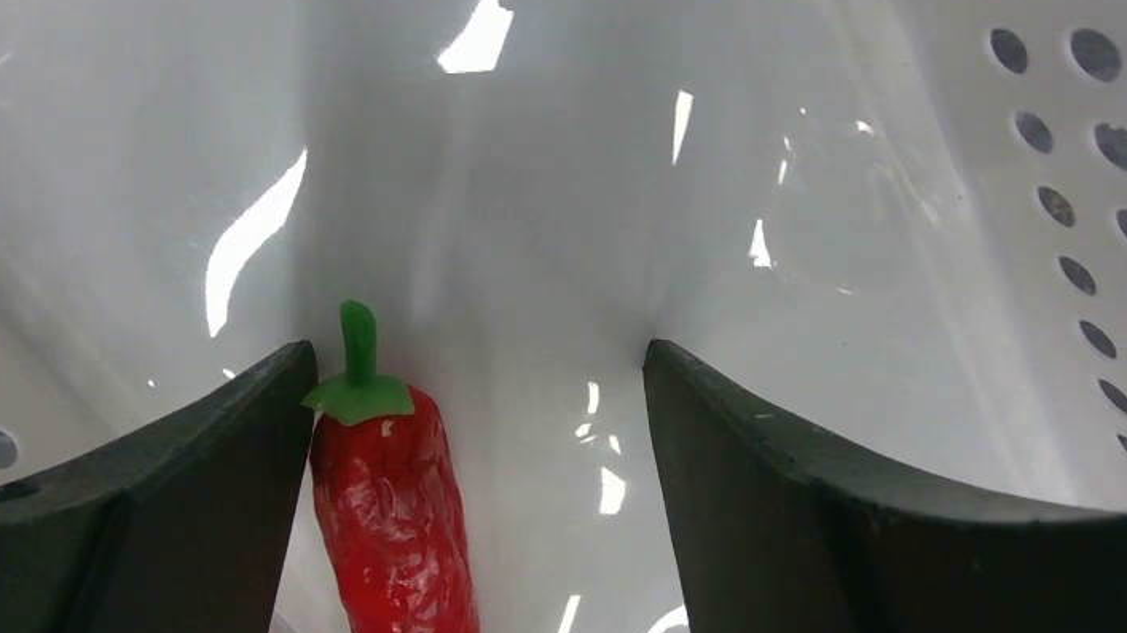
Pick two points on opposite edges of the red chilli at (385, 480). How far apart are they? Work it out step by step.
True size ≈ 2.7 cm
Edge pixels: (312, 491), (452, 471)
Size in pixels = √((452 − 312)² + (491 − 471)²) = 141 px
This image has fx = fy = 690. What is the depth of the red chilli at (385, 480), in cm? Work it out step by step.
Distance from the camera = focal length × true size / size in pixels = 690 × 2.7 / 141 = 13.2 cm
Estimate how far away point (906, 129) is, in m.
0.13
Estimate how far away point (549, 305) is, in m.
0.15
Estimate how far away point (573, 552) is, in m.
0.17
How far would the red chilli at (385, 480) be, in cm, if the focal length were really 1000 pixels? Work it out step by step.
Distance from the camera = focal length × true size / size in pixels = 1000 × 2.7 / 141 = 19.1 cm
